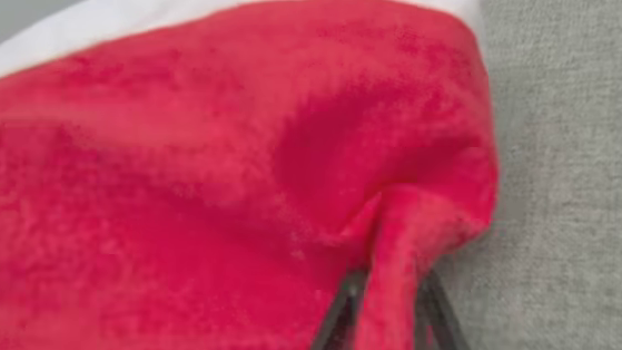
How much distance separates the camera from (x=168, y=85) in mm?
112

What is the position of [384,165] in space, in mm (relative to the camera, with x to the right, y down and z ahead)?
(13, -2, 100)

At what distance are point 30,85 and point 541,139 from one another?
11.2cm

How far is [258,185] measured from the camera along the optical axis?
0.10 meters

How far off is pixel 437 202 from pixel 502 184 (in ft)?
0.09

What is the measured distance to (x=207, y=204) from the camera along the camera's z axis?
10.1cm

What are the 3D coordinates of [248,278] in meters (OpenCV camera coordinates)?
(-0.012, 0.019, 0.104)

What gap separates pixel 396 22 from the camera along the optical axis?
4.10 inches

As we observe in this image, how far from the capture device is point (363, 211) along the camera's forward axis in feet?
0.33

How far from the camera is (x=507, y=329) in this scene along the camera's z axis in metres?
0.10

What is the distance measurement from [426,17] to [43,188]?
79 mm

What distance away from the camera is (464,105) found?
99 millimetres

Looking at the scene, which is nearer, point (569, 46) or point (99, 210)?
point (99, 210)

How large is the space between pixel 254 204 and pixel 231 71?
2.6 cm

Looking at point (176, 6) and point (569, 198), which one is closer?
point (569, 198)

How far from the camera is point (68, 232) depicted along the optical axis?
0.11 metres

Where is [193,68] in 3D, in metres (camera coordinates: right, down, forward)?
(-0.022, -0.020, 0.111)

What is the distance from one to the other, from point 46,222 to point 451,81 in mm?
80

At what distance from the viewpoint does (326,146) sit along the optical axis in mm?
101

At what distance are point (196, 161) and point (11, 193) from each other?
3.8cm

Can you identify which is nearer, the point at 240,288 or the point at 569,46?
the point at 240,288
